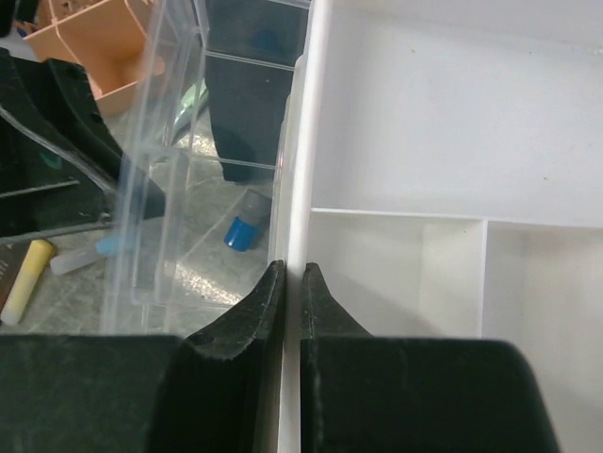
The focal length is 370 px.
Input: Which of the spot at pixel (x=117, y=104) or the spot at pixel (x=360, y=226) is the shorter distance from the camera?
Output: The spot at pixel (x=360, y=226).
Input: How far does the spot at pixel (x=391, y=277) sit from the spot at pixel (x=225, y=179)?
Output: Roughly 0.302 m.
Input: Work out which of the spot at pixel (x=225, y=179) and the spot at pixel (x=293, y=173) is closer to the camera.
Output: The spot at pixel (x=293, y=173).
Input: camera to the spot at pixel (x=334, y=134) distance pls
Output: Roughly 0.152 m.
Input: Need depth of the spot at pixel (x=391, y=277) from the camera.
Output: Roughly 0.164 m.
